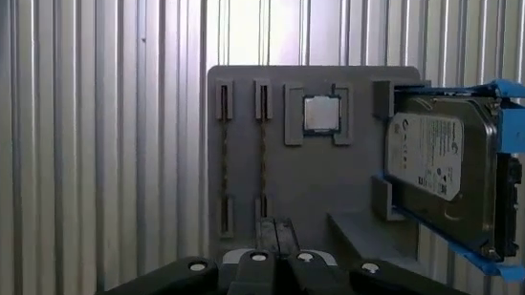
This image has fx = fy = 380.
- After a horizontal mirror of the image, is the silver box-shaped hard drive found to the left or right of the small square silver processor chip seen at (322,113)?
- Left
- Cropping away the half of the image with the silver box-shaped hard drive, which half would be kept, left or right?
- Left
